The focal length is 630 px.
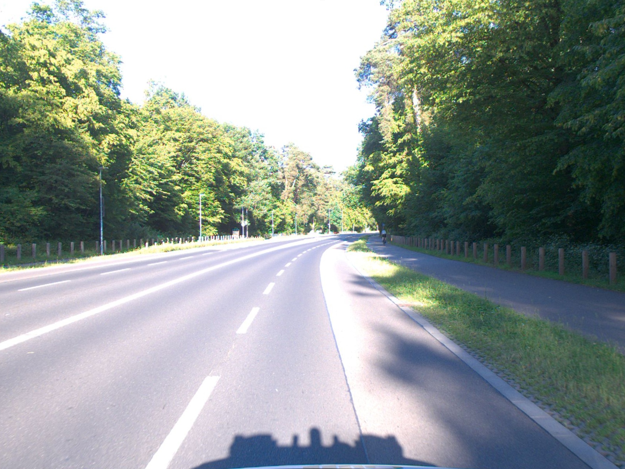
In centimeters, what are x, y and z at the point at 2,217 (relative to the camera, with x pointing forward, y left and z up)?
(3200, 1564, 81)

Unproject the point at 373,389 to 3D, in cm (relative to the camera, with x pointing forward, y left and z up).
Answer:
(625, -60, -147)

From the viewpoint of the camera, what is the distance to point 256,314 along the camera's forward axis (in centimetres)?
1173

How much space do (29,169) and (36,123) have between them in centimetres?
262

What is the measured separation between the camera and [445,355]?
8207 millimetres

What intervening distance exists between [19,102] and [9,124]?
9.82 feet

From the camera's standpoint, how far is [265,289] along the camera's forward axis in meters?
16.6

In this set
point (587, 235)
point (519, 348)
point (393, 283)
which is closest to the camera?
point (519, 348)

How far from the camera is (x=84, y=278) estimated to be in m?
20.0

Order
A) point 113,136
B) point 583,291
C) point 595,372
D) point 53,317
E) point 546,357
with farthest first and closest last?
point 113,136 → point 583,291 → point 53,317 → point 546,357 → point 595,372

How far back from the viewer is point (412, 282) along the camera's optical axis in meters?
18.2

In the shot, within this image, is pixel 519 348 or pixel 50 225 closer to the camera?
pixel 519 348

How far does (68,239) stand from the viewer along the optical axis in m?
40.9

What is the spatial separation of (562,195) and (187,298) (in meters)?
14.1

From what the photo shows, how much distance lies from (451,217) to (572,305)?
26.1m

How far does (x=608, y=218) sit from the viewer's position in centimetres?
1934

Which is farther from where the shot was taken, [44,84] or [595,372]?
[44,84]

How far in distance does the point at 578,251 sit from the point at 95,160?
28327 mm

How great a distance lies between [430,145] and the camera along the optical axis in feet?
155

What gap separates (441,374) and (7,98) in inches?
1420

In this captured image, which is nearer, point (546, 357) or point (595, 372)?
point (595, 372)

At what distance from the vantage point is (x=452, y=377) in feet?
22.4

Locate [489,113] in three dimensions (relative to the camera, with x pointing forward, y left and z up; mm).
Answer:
(25750, -7262, 4718)
